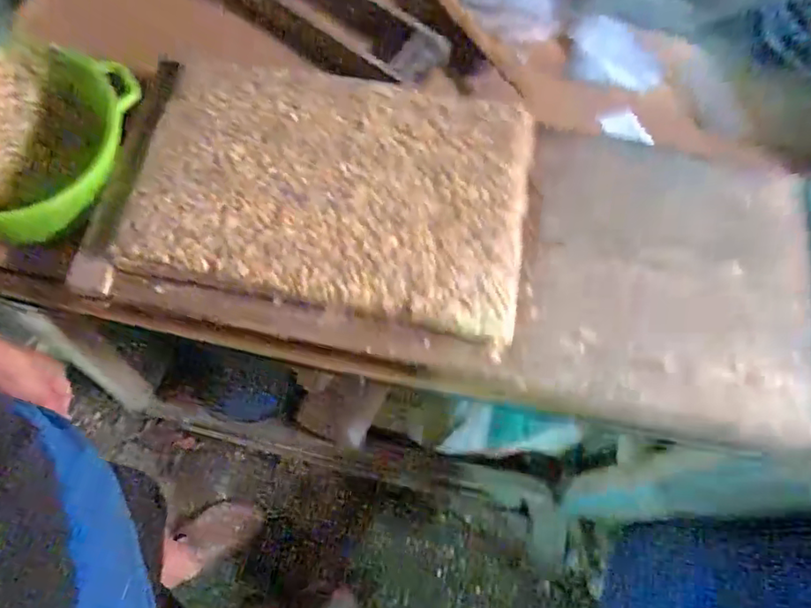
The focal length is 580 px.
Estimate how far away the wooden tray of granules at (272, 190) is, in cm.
56.5
